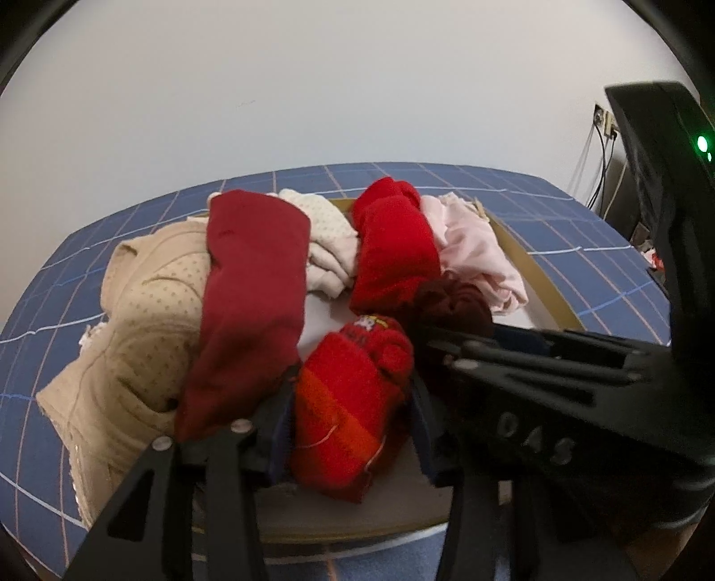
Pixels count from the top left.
Q1. Which is more close to camera, the plain white wall at (x=313, y=90) or the point at (x=469, y=454)? Reply in plain English. If something is missing from the image, reply "unknown".
A1. Should be the point at (x=469, y=454).

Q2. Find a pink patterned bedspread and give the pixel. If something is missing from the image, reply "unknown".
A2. unknown

